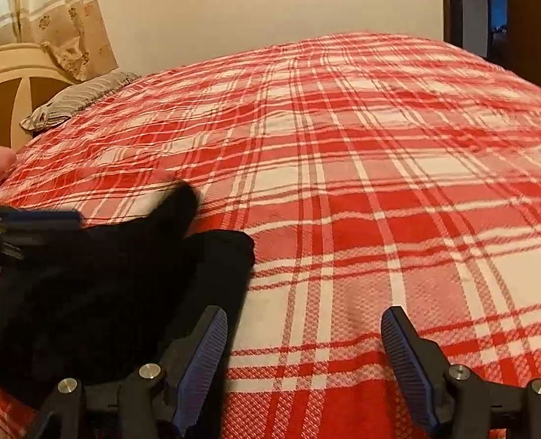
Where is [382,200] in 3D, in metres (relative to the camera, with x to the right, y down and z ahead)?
(0.088, -0.016, 0.225)

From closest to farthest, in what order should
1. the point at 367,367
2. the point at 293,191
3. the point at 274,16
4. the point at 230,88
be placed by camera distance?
the point at 367,367, the point at 293,191, the point at 230,88, the point at 274,16

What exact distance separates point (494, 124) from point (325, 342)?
40.7cm

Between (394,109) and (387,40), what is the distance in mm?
862

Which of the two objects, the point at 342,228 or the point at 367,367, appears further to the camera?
the point at 342,228

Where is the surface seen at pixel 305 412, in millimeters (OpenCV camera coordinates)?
(13, 80, 107)

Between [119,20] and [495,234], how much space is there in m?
2.441

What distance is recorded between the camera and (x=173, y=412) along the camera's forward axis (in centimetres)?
6.3

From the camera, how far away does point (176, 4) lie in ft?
5.657

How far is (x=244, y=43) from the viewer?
1.953 meters

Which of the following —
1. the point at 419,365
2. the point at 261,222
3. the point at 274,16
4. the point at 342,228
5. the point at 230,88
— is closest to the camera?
the point at 419,365

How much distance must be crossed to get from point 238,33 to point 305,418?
232.1 centimetres

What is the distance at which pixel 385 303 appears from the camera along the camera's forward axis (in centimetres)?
13.9

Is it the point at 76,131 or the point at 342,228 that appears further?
the point at 76,131

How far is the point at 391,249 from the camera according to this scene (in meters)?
0.172

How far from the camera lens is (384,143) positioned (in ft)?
1.062

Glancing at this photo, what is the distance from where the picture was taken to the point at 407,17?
174.3 centimetres

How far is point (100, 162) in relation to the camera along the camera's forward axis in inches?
19.21

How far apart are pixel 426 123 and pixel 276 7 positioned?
2002 mm

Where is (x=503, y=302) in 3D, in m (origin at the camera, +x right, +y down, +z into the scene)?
(0.113, 0.040, 0.110)

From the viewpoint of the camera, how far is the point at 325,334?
13.8 centimetres

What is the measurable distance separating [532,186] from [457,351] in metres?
0.194

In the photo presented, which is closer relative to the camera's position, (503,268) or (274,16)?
(503,268)
